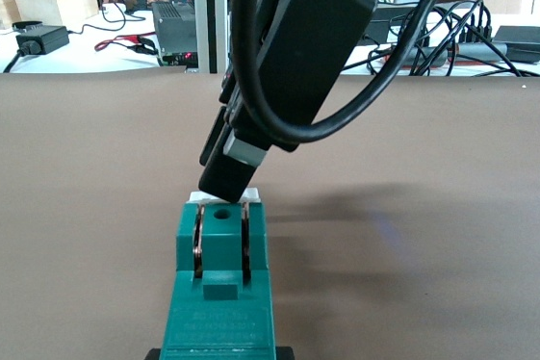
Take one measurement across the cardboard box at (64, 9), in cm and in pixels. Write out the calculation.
Real size ≈ 19.3 cm
Edge pixels: (19, 9), (97, 9)
Size in the image = 97 - 19 = 78 px
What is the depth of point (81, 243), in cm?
23.5
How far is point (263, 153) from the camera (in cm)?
16.1
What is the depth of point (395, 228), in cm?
24.9
